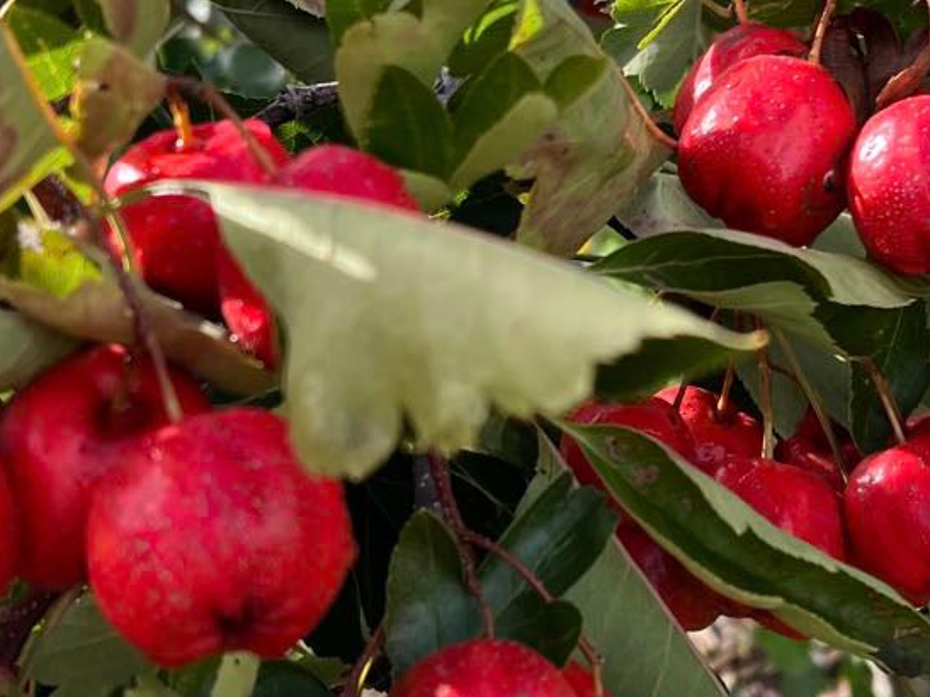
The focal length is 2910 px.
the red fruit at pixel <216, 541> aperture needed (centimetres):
2.5
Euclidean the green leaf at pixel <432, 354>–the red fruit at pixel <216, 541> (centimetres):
3.6
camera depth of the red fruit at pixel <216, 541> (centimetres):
26.9
